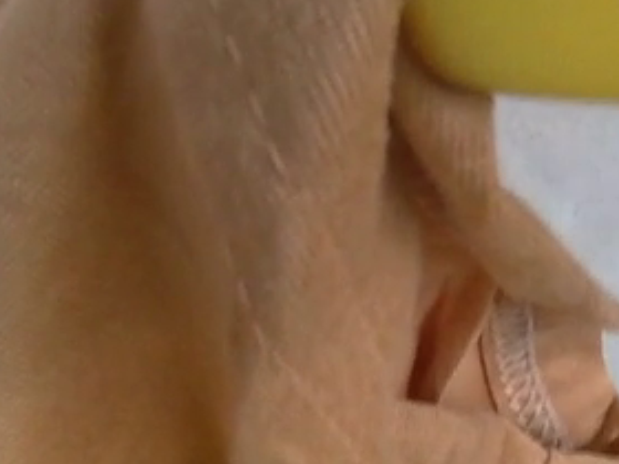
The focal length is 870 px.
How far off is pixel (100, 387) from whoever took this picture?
7.3 cm
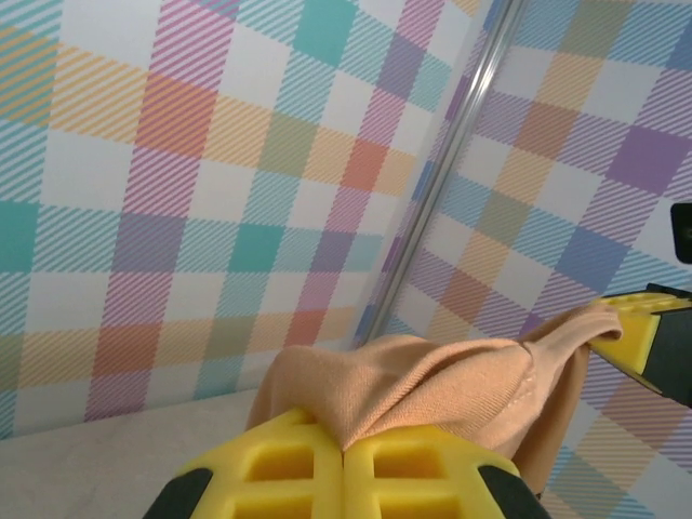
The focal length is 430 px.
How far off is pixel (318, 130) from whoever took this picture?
67.3 cm
